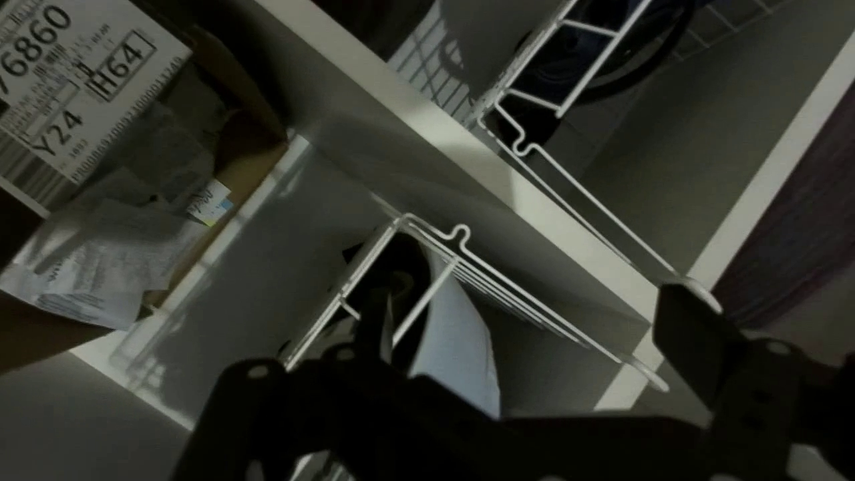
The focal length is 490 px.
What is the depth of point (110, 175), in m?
0.320
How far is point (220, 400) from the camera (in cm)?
9.8
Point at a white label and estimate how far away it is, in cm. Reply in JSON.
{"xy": [87, 93], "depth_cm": 22.4}
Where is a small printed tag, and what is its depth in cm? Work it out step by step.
Location: (211, 204)
Opposite edges: (198, 220), (227, 187)
Apparent size = √((227 − 198)² + (220 − 187)²) = 44 px
Actual size ≈ 4.4 cm
Distance from the camera = focal length × actual size / apparent size = 490 × 4.4 / 44 = 49.0 cm
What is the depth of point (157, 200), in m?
0.398
